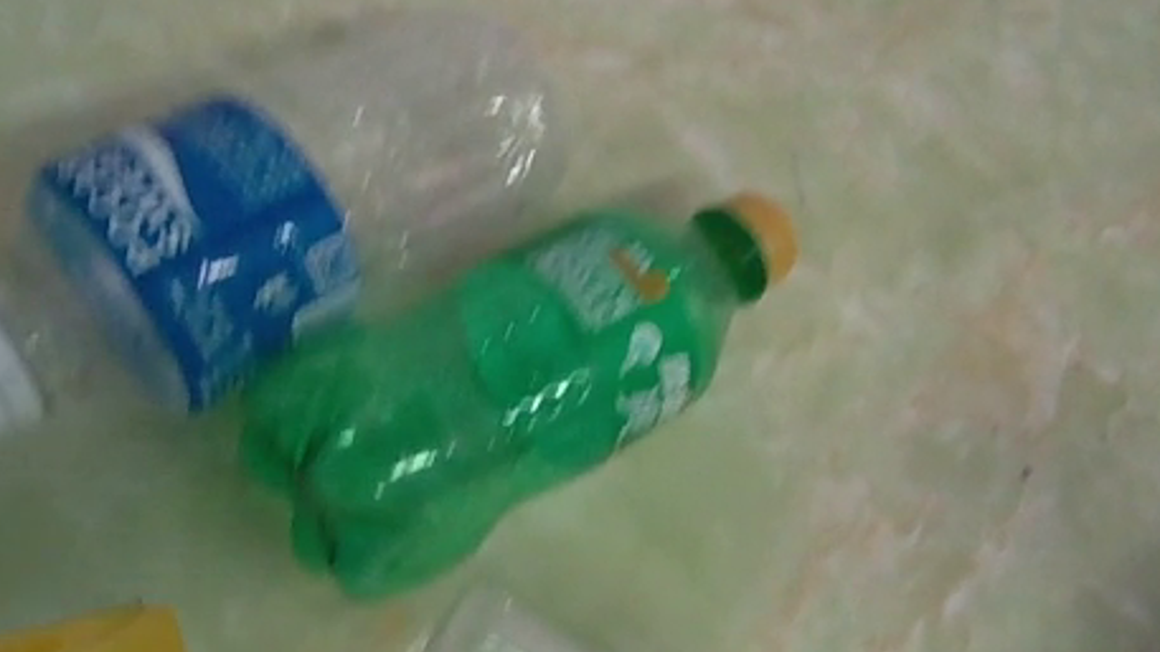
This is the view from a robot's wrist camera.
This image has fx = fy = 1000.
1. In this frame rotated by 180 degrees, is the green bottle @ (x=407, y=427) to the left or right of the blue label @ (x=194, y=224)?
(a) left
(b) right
a
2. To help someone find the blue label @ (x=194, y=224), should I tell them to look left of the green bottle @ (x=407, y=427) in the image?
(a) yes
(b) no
a
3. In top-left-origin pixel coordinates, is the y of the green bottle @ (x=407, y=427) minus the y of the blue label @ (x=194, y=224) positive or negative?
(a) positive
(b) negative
a
